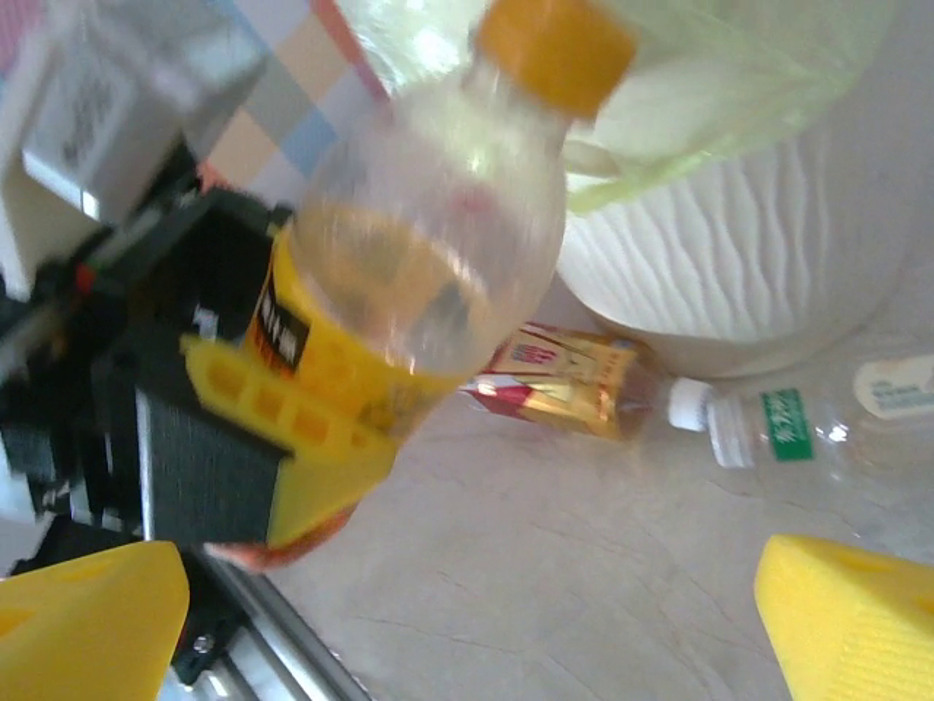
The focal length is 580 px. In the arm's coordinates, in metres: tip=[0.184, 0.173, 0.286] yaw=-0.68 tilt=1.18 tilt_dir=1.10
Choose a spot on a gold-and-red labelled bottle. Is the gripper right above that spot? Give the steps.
Gold-and-red labelled bottle: at (569, 387)
Where the gripper would land: below the picture
Error right in the picture: about -0.034 m
Error up in the picture: about 0.181 m
Picture right, in the arm's axes = (cos(yaw), sin(yaw)) = (cos(-0.68), sin(-0.68)) = (0.778, -0.629)
Picture up, in the arm's axes = (-sin(yaw), cos(yaw)) = (0.629, 0.778)
Move = error right * picture right + error up * picture up = -0.034 * (0.778, -0.629) + 0.181 * (0.629, 0.778) = (0.087, 0.162) m
Goal = tip + move = (0.184, 0.173) + (0.087, 0.162) = (0.271, 0.335) m
Length of the move = sqrt(0.087^2 + 0.162^2) = 0.184 m
Lined up (within 0.02 m)? 0.184 >= 0.02, so no
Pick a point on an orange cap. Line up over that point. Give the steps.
Orange cap: at (555, 44)
Where the gripper would land: below the picture
Error right in the picture: about 0.036 m
Error up in the picture: about 0.079 m
Picture right, in the arm's axes = (cos(yaw), sin(yaw)) = (cos(-0.68), sin(-0.68)) = (0.778, -0.629)
Picture up, in the arm's axes = (-sin(yaw), cos(yaw)) = (0.629, 0.778)
Move = error right * picture right + error up * picture up = 0.036 * (0.778, -0.629) + 0.079 * (0.629, 0.778) = (0.078, 0.039) m
Goal = tip + move = (0.184, 0.173) + (0.078, 0.039) = (0.262, 0.212) m
Length of the move = sqrt(0.078^2 + 0.039^2) = 0.087 m
Lined up before the move (within 0.02 m)? 0.087 >= 0.02, so no
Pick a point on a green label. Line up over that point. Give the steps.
Green label: at (787, 425)
Where the gripper would land: below the picture
Error right in the picture: about 0.075 m
Error up in the picture: about 0.128 m
Picture right, in the arm's axes = (cos(yaw), sin(yaw)) = (cos(-0.68), sin(-0.68)) = (0.778, -0.629)
Picture up, in the arm's axes = (-sin(yaw), cos(yaw)) = (0.629, 0.778)
Move = error right * picture right + error up * picture up = 0.075 * (0.778, -0.629) + 0.128 * (0.629, 0.778) = (0.139, 0.052) m
Goal = tip + move = (0.184, 0.173) + (0.139, 0.052) = (0.323, 0.225) m
Length of the move = sqrt(0.139^2 + 0.052^2) = 0.148 m
Lined up before the move (within 0.02 m)? 0.148 >= 0.02, so no
